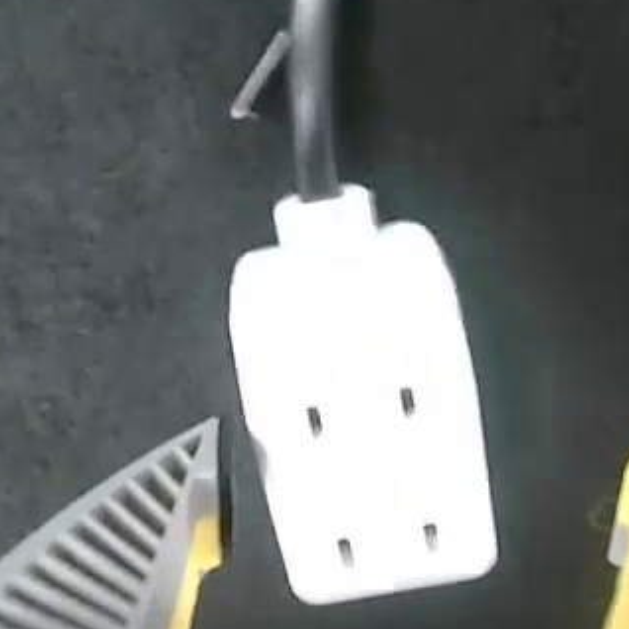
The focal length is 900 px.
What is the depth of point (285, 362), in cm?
10.6
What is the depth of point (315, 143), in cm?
11.2
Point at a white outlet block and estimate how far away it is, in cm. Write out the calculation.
Location: (364, 420)
Endpoints: (322, 202), (397, 592)
Size in the image = √((397 − 322)² + (592 − 202)²) = 397 px
Physical size ≈ 5.0 cm
Depth = focal length × physical size / size in the image = 900 × 5.0 / 397 = 11.3 cm
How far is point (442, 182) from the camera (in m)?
0.12
